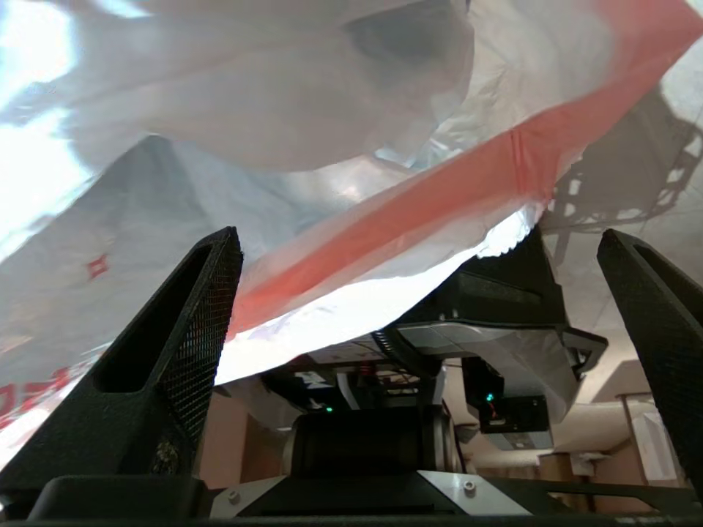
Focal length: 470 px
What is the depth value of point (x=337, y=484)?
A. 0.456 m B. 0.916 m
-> A
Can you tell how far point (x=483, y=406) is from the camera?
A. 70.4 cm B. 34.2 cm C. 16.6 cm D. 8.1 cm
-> A
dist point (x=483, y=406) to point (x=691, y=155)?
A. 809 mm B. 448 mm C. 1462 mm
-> B
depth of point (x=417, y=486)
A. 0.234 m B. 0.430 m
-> B
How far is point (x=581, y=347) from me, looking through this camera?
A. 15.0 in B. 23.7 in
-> B
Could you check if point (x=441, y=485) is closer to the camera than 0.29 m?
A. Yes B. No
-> B
